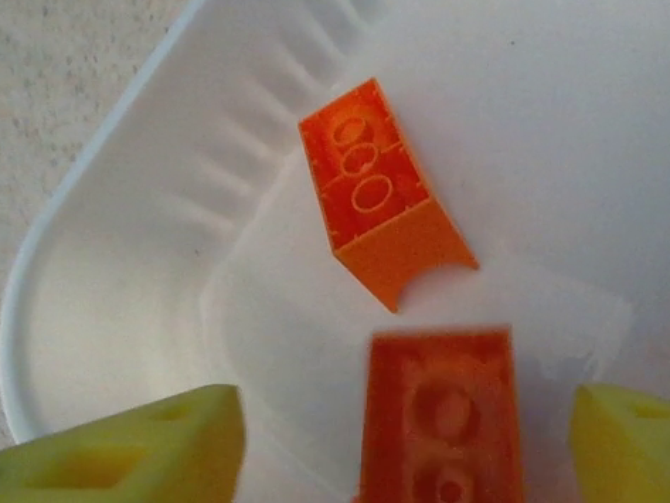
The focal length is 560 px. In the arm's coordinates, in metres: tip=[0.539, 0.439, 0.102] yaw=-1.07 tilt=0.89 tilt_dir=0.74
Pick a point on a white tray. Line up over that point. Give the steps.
White tray: at (622, 72)
Where the gripper would land: (482, 420)
Offset right in the picture ≈ 0.055 m
Offset up in the picture ≈ 0.106 m
Picture right, in the arm's axes = (cos(yaw), sin(yaw)) = (cos(-1.07), sin(-1.07)) = (0.480, -0.877)
Picture up, in the arm's axes = (-sin(yaw), cos(yaw)) = (0.877, 0.480)
Move = offset right * picture right + offset up * picture up = 0.055 * (0.480, -0.877) + 0.106 * (0.877, 0.480) = (0.119, 0.003) m
New position = tip + move = (0.539, 0.439) + (0.119, 0.003) = (0.658, 0.442) m
Length of the move = sqrt(0.119^2 + 0.003^2) = 0.119 m
Lined up to begin with (within 0.02 m)? 0.119 >= 0.02, so no
